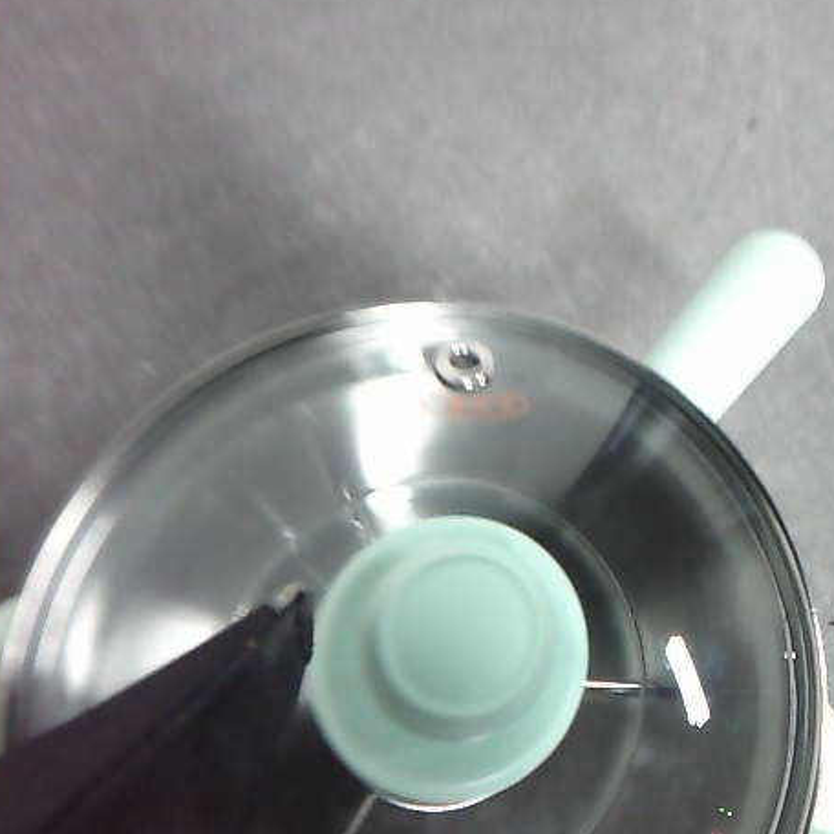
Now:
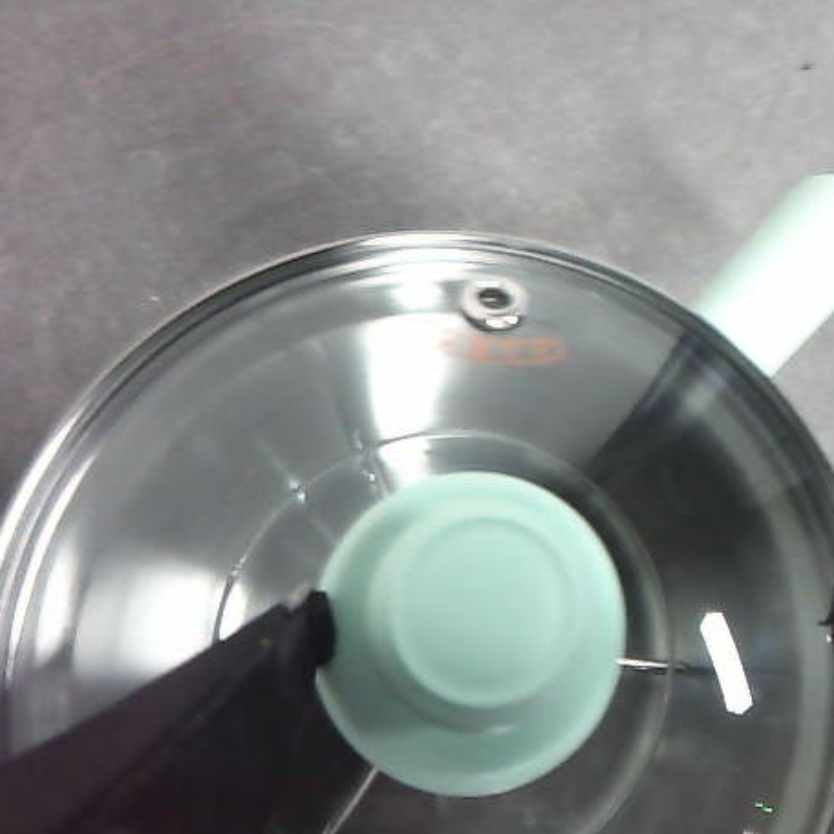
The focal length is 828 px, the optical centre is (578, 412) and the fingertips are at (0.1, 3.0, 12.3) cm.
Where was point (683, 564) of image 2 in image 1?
[650, 591]
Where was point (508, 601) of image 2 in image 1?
[486, 627]
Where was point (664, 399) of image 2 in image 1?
[625, 444]
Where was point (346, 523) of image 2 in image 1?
[336, 569]
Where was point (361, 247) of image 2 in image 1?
[344, 321]
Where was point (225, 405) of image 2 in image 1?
[225, 467]
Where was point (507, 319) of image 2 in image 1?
[478, 379]
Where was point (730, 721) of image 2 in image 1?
[696, 737]
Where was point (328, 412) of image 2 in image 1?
[318, 468]
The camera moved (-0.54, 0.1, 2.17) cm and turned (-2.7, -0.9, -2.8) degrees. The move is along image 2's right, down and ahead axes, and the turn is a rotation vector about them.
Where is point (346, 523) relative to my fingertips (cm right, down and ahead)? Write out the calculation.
Match in image 1: (336, 569)
Lens distortion: small
Corrected for the turn = (336, 569) rotated by (2.7, 0.9, 2.8) degrees = (345, 517)
Shift in y = 517 - 523 = -6 px, too small to triangulate
Depth by eye ≈ 17.1 cm
Right of the camera = (x - centre x) × depth / focal length = (346 - 578) × 17.1 / 828 = -4.8 cm
Down from the camera = (y - centre y) × depth / focal length = (523 - 412) × 17.1 / 828 = 2.3 cm
Offset = (right, down, depth) - fingertips = (-4.8, 2.3, 17.1) - (0.1, 3.0, 12.3) = (-4.9, -0.7, 4.8) cm
Would closing now pinch that exact spot? no
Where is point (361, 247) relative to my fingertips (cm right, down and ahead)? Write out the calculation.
Match in image 1: (344, 321)
Lens distortion: small
Corrected for the turn = (344, 321) rotated by (2.7, 0.9, 2.8) degrees = (362, 271)
Shift in y = 271 - 247 = 24 px
Pixels from centre = 271 - 412 = -141 px
Depth = (focal length × move down - pixels from centre × move ahead) / shift = (828 × 0.1 - (-141) × 2.17) / 24 = (82.8 - (-305.97)) / 24 = 388.77 / 24 = 16.2 cm
Right of the camera = (x - centre x) × depth / focal length = (361 - 578) × 16.2 / 828 = -4.2 cm
Down from the camera = (y - centre y) × depth / focal length = (247 - 412) × 16.2 / 828 = -3.2 cm
Offset = (right, down, depth) - fingertips = (-4.2, -3.2, 16.2) - (0.1, 3.0, 12.3) = (-4.3, -6.2, 3.9) cm
Would closing now pinch that exact spot? no
